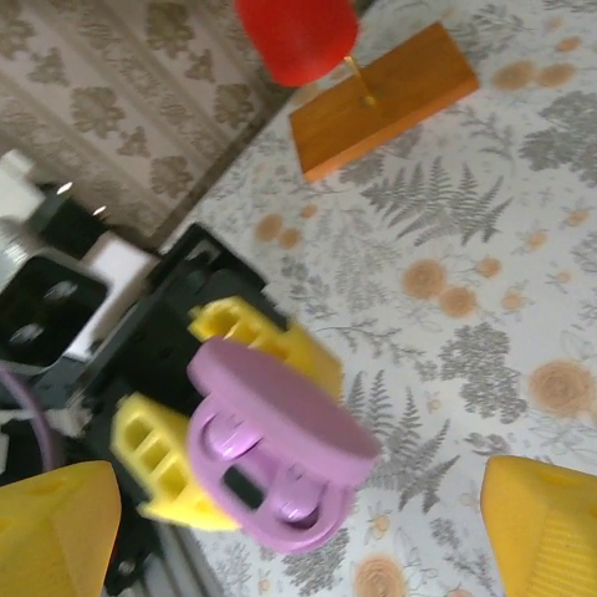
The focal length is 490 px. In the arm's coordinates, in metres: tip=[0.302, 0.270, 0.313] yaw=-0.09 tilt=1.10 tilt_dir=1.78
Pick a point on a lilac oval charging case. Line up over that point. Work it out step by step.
Lilac oval charging case: pixel (314, 465)
Spot straight below the gripper: (531, 568)
Offset right in the picture ~ -0.007 m
Offset up in the picture ~ 0.008 m
Picture right, in the arm's axes = (cos(yaw), sin(yaw)) = (cos(-0.09), sin(-0.09)) = (0.996, -0.090)
Picture up, in the arm's axes = (-sin(yaw), cos(yaw)) = (0.090, 0.996)
Move = offset right * picture right + offset up * picture up = -0.007 * (0.996, -0.090) + 0.008 * (0.090, 0.996) = (-0.006, 0.009) m
Target = tip + move = (0.302, 0.270) + (-0.006, 0.009) = (0.296, 0.279) m
Distance to move = sqrt((-0.006)**2 + 0.009**2) = 0.011 m
Already lined up (within 0.02 m)? 0.011 < 0.02, so yes
